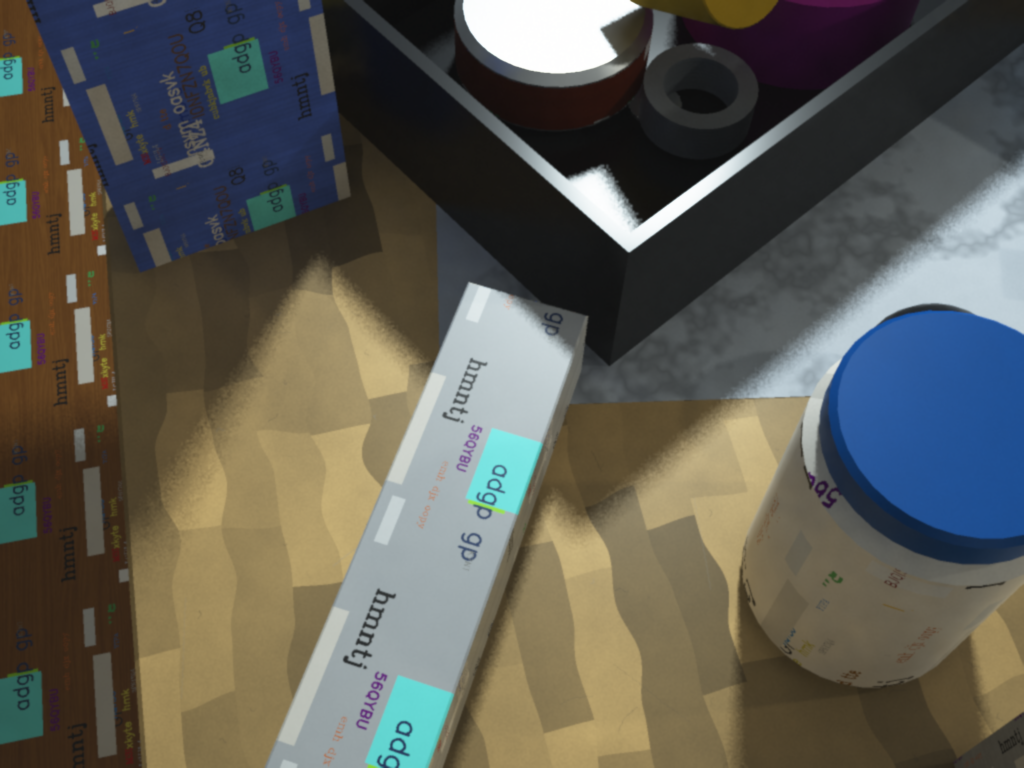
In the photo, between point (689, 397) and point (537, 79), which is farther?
point (537, 79)

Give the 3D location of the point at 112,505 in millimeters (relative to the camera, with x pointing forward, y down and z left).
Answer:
(1111, 109, 359)

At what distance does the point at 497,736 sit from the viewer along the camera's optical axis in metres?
0.408

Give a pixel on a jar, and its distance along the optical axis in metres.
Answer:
(896, 502), 0.320 metres

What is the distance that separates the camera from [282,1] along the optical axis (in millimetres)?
418

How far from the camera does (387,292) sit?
49.5cm

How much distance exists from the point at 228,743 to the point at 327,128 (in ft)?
0.755

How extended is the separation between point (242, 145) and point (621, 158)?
0.161m

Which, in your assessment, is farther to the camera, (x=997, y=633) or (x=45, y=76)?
(x=45, y=76)

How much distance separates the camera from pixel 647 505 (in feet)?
1.479

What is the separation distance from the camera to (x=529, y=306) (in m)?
0.445

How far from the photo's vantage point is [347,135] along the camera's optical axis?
1.758ft

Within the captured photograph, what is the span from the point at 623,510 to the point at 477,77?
19.7 centimetres

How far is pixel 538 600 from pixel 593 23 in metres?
0.243

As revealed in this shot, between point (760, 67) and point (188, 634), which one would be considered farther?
point (760, 67)

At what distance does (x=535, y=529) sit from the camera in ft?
1.461

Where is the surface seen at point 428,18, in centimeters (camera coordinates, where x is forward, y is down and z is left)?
(56.7, -16.8, 3.8)

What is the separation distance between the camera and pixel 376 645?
1.250ft
